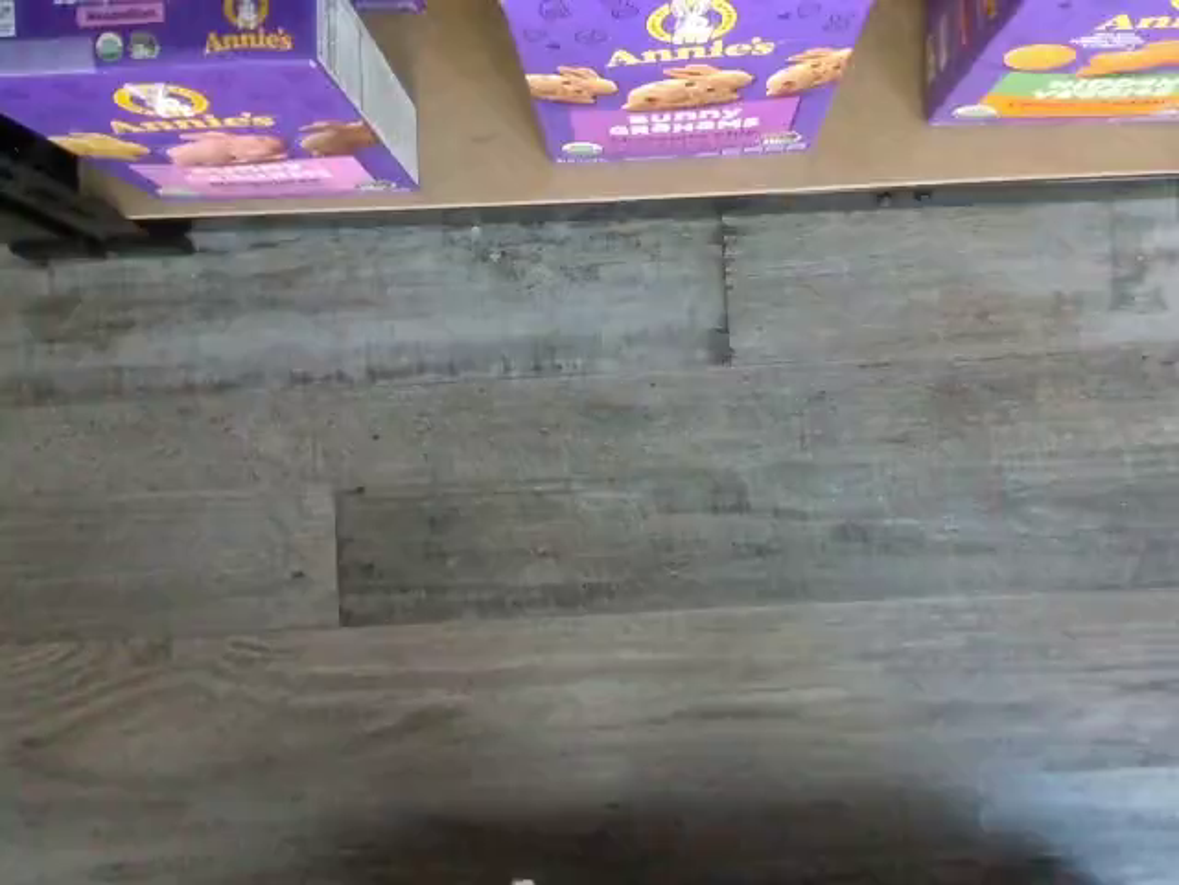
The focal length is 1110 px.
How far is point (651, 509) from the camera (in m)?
0.654
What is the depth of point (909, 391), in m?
0.651
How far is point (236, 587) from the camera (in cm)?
66.4
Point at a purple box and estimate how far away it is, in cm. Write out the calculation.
Pixel: (632, 78)
Edge pixels: (527, 81), (837, 81)
Size in pixels = 837 − 527 = 310 px
Actual size ≈ 13.7 cm
Depth = focal length × actual size ÷ size in pixels = 1110 × 13.7 ÷ 310 = 49.1 cm
